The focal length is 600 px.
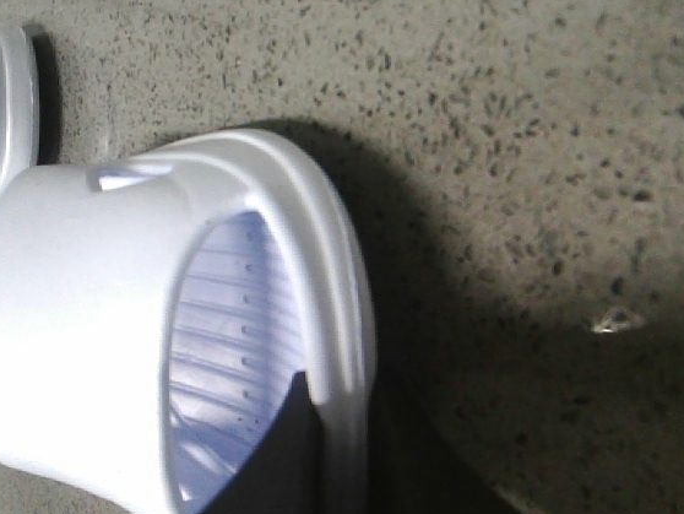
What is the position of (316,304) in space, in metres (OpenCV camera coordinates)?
(-0.004, 0.009, 0.107)

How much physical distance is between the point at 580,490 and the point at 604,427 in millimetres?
13

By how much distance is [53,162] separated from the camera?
0.942 feet

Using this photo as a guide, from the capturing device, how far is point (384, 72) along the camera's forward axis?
13.1cm

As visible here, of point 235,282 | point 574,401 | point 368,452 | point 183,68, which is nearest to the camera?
point 368,452

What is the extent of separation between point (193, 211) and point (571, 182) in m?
0.078

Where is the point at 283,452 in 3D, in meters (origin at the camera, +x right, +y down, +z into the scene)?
(-0.008, 0.027, 0.084)

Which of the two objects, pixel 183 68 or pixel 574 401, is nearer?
pixel 574 401

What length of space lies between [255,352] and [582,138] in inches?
3.71

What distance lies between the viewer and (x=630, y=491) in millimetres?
98

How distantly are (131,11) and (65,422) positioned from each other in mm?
149

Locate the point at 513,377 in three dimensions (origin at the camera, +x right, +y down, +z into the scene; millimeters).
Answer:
(32, 22, 112)

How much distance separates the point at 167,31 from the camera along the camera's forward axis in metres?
0.200

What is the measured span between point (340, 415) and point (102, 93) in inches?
7.70

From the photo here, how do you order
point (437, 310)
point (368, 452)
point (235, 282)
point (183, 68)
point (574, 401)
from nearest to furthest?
point (368, 452) < point (574, 401) < point (437, 310) < point (235, 282) < point (183, 68)

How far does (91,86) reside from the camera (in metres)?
0.249

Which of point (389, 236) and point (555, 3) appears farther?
point (389, 236)

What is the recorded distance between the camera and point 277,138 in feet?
0.476

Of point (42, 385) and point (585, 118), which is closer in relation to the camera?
point (585, 118)

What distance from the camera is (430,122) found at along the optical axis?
123 millimetres

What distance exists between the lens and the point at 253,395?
0.155m

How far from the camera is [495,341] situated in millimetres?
115
